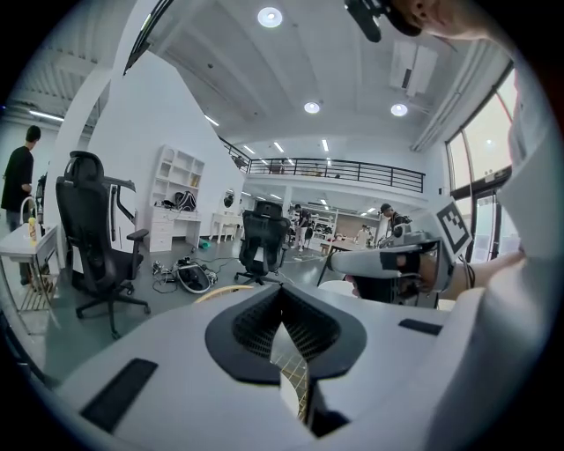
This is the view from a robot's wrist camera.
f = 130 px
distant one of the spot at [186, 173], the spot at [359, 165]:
The spot at [359, 165].
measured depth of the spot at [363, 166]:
4.50 m.
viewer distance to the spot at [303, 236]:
4.58 m.
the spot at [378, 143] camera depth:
4.19 m.
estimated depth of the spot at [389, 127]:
3.57 m.
